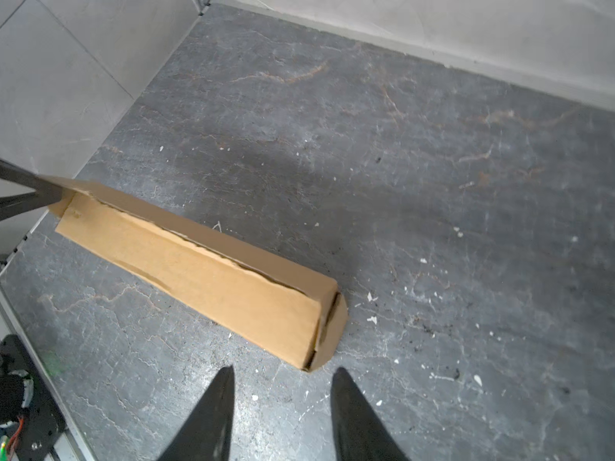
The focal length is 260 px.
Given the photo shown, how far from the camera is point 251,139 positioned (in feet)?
1.406

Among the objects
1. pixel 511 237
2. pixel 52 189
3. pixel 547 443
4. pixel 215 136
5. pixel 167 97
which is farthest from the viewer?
pixel 167 97

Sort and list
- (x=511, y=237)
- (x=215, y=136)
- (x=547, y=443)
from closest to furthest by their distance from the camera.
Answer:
(x=547, y=443), (x=511, y=237), (x=215, y=136)

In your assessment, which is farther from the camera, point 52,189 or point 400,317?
point 400,317

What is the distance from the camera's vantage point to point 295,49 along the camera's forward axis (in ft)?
1.543

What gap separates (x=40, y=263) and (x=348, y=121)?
0.599 m

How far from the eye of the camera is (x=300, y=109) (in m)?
0.428

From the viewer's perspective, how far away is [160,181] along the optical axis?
1.442 feet

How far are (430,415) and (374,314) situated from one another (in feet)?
0.343

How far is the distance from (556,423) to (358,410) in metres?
0.318

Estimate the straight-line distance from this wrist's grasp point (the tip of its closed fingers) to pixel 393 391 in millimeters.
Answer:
250

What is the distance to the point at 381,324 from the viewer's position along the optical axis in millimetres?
313

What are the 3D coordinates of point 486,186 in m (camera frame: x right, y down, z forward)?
(0.217, -0.051, 0.341)

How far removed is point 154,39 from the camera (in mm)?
570

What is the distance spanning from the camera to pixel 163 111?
49.1cm

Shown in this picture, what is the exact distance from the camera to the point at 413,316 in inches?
12.25

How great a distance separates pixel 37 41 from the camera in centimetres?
41.3

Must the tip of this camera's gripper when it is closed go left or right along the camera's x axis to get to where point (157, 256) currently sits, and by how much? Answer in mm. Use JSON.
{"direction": "left", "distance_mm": 112}

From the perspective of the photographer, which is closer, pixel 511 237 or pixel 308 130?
pixel 511 237

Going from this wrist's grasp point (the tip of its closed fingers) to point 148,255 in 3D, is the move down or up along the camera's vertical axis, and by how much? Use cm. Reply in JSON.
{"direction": "up", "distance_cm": 3.1}

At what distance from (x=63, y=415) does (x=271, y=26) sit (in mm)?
705

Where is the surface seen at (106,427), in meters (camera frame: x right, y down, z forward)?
(-0.276, 0.253, 0.329)

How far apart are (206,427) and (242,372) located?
0.292 m

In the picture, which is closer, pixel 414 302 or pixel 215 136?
pixel 414 302

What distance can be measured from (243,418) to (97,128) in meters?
0.640

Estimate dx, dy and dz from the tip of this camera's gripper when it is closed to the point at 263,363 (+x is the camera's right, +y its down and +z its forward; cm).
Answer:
(-4.6, 10.6, 22.7)

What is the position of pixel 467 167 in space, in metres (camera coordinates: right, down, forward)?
(0.201, -0.075, 0.353)
